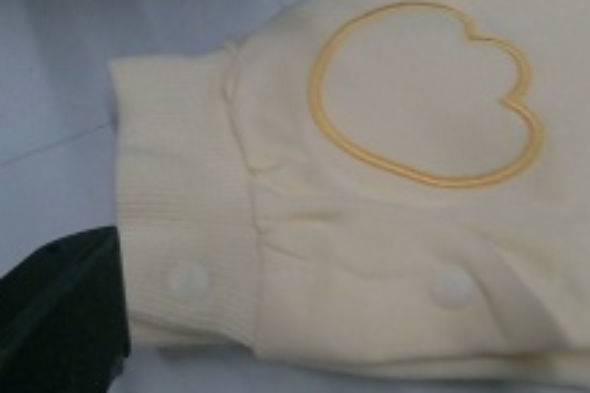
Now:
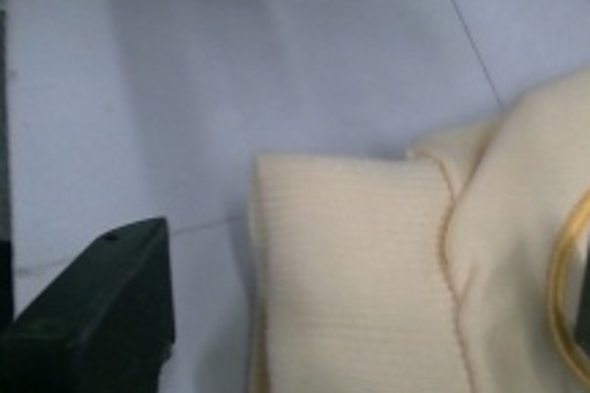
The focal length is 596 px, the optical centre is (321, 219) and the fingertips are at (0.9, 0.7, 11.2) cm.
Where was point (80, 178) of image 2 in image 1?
[14, 114]
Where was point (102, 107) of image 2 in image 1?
[27, 69]
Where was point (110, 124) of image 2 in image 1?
[33, 77]
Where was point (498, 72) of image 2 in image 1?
[287, 2]
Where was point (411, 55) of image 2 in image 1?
[229, 3]
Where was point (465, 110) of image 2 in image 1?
[262, 20]
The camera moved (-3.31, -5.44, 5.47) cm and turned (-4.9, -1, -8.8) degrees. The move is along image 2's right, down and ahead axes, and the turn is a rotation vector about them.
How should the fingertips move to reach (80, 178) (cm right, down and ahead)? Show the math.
In image 1: (14, 114)
Lens distortion: small
With the camera's turn undone = (14, 114) rotated by (4.9, 1, 8.8) degrees = (44, 16)
Parallax in y = 16 - 178 = -162 px
Pixels from centre = 16 - 219 = -203 px
Depth = (focal length * move down - pixels from centre * move ahead) / parallax = (596 * (-5.44) - (-203) * 5.47) / (-162) = (-3242.24 - (-1110.41)) / (-162) = -2131.83 / (-162) = 13.2 cm
Right of the camera = (x - centre x) * depth / focal length = (80 - 321) * 13.2 / 596 = -5.3 cm
Down from the camera = (y - centre y) * depth / focal length = (178 - 219) * 13.2 / 596 = -0.9 cm
Offset = (right, down, depth) - fingertips = (-5.3, -0.9, 13.2) - (0.9, 0.7, 11.2) = (-6.2, -1.6, 2.0) cm
If I closed now, would that point be between the fingertips? no
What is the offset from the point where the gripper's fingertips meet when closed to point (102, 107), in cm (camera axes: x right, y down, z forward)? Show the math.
In image 1: (27, 69)
Lens distortion: small
With the camera's turn undone = (27, 69) rotated by (4.9, 1, 8.8) degrees = (62, -29)
Parallax in y = -29 - 107 = -136 px
Pixels from centre = -29 - 219 = -248 px
Depth = (focal length * move down - pixels from centre * move ahead) / parallax = (596 * (-5.44) - (-248) * 5.47) / (-136) = (-3242.24 - (-1356.56)) / (-136) = -1885.68 / (-136) = 13.9 cm
Right of the camera = (x - centre x) * depth / focal length = (102 - 321) * 13.9 / 596 = -5.1 cm
Down from the camera = (y - centre y) * depth / focal length = (107 - 219) * 13.9 / 596 = -2.6 cm
Offset = (right, down, depth) - fingertips = (-5.1, -2.6, 13.9) - (0.9, 0.7, 11.2) = (-6.0, -3.3, 2.7) cm
If I closed now, would that point be between the fingertips? no
